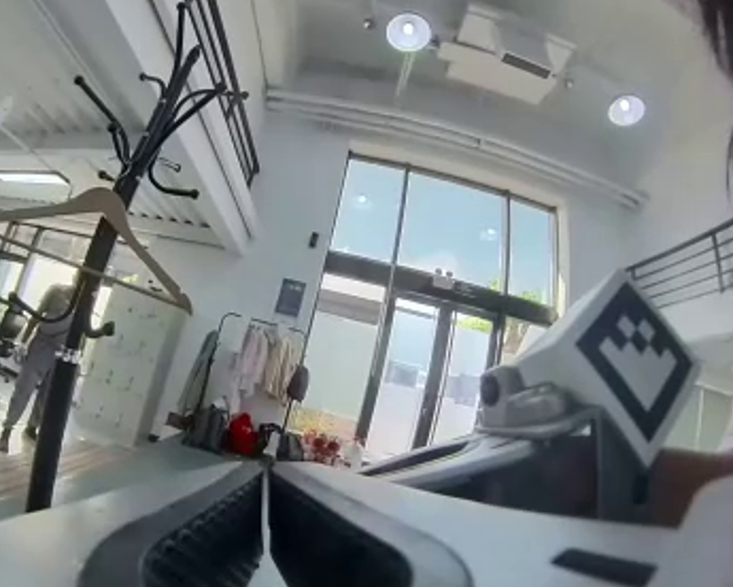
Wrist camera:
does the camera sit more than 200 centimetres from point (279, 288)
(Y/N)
Y
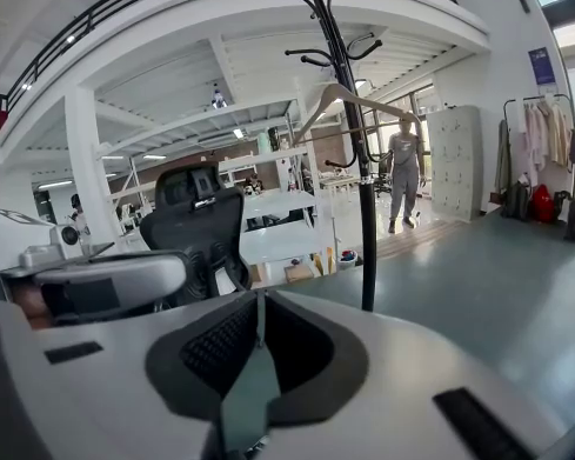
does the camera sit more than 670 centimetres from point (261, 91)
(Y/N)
N
